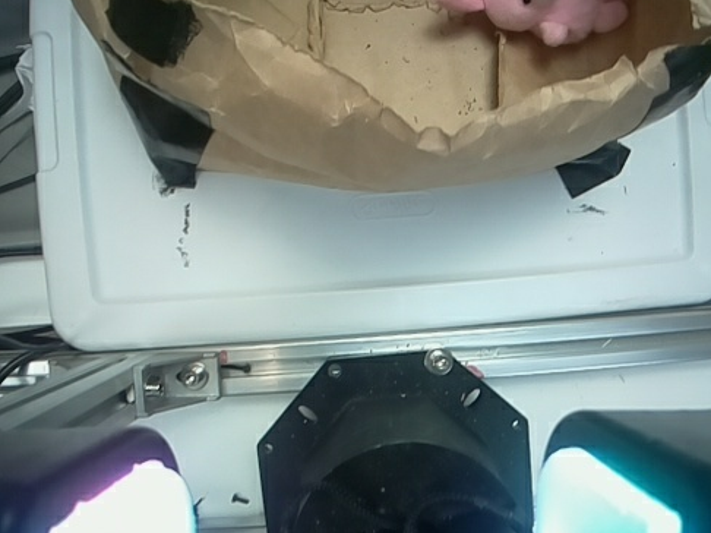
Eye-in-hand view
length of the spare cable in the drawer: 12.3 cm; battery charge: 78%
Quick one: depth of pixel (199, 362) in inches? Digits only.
11.8
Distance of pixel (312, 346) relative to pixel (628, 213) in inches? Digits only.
8.5
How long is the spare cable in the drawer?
The spare cable is 12.3 cm long.
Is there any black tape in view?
Yes, there is.
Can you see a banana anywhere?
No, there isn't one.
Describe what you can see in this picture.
A torn brown cardboard container with black tape and a pink toy inside rests on a white plastic surface, with a metal frame and black gripper parts in front of it.
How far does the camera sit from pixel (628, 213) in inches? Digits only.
11.8
